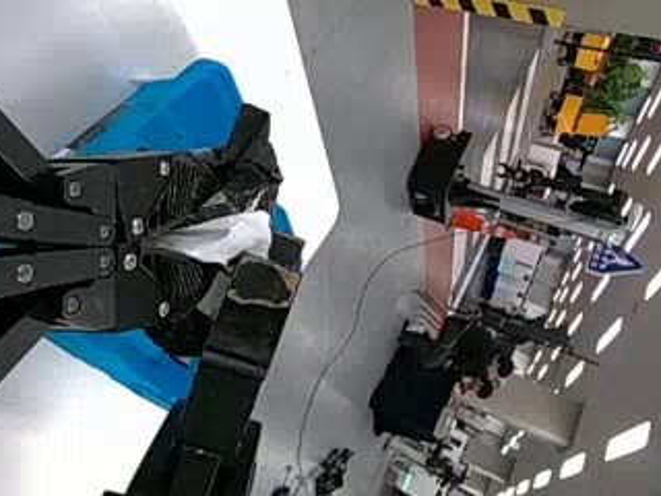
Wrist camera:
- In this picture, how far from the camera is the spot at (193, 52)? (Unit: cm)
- Its depth is about 43.2 cm.
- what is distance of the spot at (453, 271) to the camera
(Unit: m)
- I'd say 6.328 m.
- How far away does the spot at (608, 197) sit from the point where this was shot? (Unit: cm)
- Roughly 292.9 cm from the viewpoint.
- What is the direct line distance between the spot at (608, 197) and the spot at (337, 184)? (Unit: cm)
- I get 192.7 cm.
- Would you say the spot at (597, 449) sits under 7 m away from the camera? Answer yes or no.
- yes
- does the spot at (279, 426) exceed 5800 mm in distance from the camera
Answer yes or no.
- no
